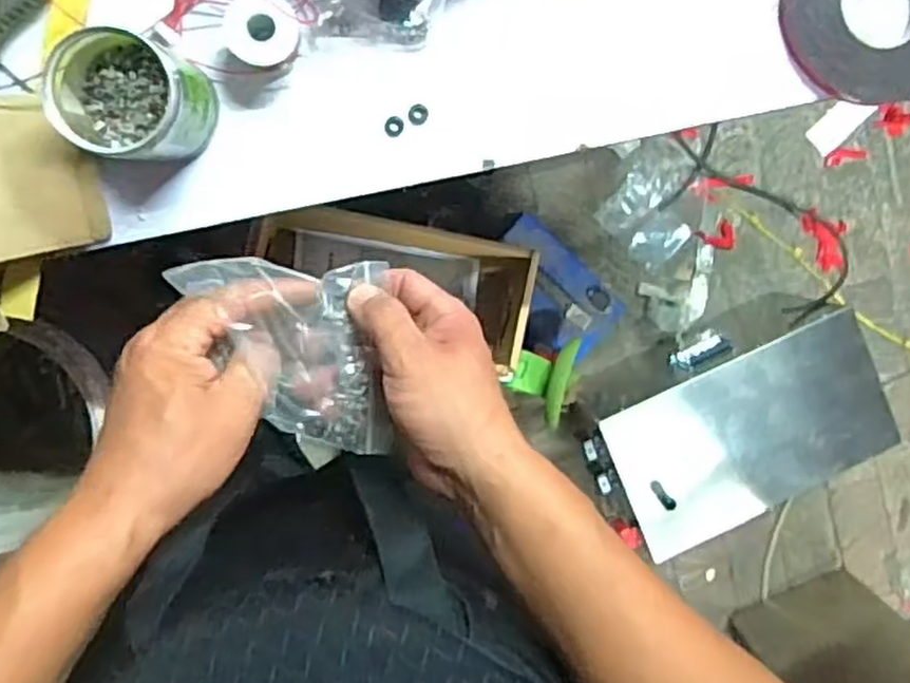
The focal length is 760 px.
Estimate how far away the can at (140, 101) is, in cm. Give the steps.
Opposite edges: (40, 93), (217, 93)
Physical size ≈ 12.8 cm
Size in the image = 217 − 40 = 177 px
Distance = focal length × physical size / size in the image = 760 × 12.8 / 177 = 55.0 cm
